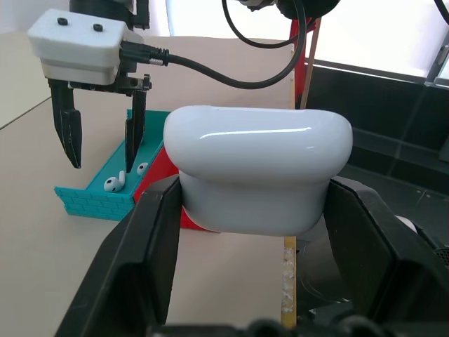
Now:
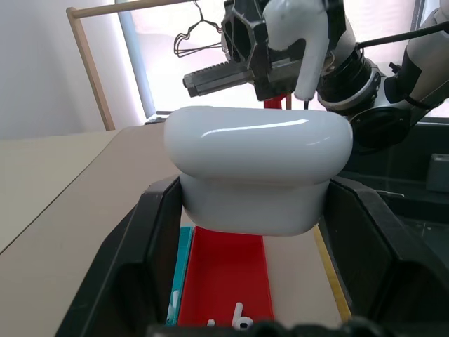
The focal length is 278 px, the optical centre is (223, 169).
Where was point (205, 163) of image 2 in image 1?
moved
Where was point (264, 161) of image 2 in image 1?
moved
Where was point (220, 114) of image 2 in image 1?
moved
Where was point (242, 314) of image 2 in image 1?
hidden
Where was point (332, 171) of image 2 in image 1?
on the gripper
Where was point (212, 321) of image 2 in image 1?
hidden
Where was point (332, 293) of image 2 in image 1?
hidden
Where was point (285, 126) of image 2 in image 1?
moved
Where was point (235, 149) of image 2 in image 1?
moved
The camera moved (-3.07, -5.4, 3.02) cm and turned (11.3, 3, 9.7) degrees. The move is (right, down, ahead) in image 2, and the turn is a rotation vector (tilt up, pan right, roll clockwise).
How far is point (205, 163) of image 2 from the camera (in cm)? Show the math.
Match in image 1: it moved, so can't triangulate
Estimated depth ≈ 7.8 cm
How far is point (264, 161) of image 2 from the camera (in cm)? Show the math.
Match in image 1: it moved, so can't triangulate
Estimated depth ≈ 7.5 cm
